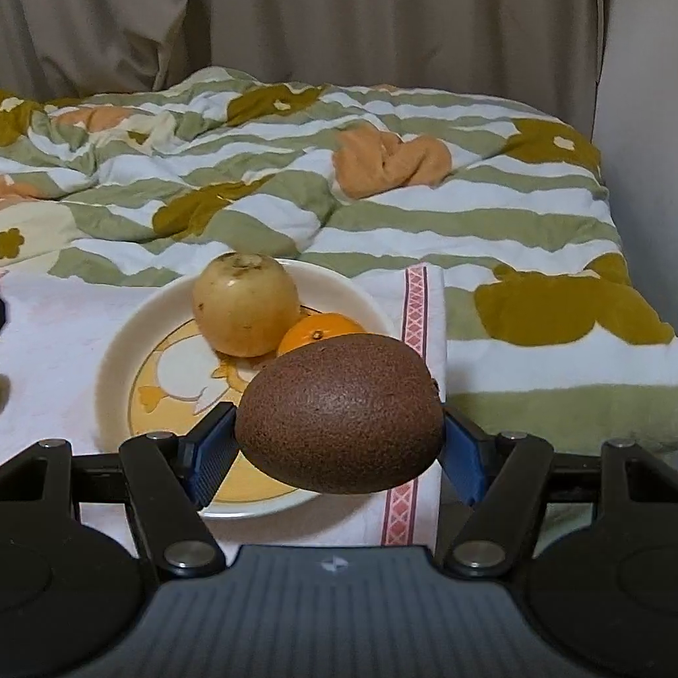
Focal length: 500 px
- Which has more distance from the camera: the yellow fruit at pixel column 247, row 303 or the pink cloth at pixel column 62, row 338?
- the pink cloth
- what depth is the brown kiwi at pixel column 339, row 412 at
- about 0.116 meters
- Grasp planning: width of the yellow fruit at pixel column 247, row 303?
- about 0.071 meters
